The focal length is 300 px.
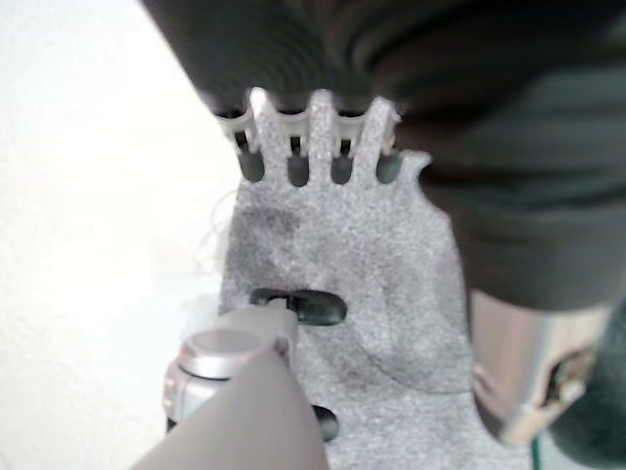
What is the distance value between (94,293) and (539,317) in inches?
28.97

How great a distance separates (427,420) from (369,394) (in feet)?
0.451

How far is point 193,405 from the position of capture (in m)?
0.237

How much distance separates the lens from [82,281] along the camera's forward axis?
60.9cm

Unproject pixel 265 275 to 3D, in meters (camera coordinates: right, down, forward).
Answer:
(-0.111, 0.046, 0.629)

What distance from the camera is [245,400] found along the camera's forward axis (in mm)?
201

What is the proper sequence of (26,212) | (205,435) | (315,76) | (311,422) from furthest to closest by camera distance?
(26,212)
(311,422)
(205,435)
(315,76)

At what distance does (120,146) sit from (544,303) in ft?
2.418

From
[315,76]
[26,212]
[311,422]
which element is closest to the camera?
[315,76]

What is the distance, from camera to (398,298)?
2.109 ft

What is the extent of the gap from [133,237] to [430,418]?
71.3 centimetres

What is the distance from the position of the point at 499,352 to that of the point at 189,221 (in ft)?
2.067

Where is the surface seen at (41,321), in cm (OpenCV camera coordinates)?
(-54.5, 13.5, 60.4)

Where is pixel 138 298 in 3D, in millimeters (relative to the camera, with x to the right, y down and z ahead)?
(-361, 90, 616)

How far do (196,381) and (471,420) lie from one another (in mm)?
643

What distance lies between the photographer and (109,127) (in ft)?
2.000

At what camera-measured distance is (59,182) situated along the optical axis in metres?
0.605

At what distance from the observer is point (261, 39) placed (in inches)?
2.21

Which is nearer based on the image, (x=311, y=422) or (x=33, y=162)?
(x=311, y=422)

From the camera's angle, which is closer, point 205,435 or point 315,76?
point 315,76

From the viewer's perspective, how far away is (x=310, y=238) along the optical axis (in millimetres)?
633

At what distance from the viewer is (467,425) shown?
655 mm
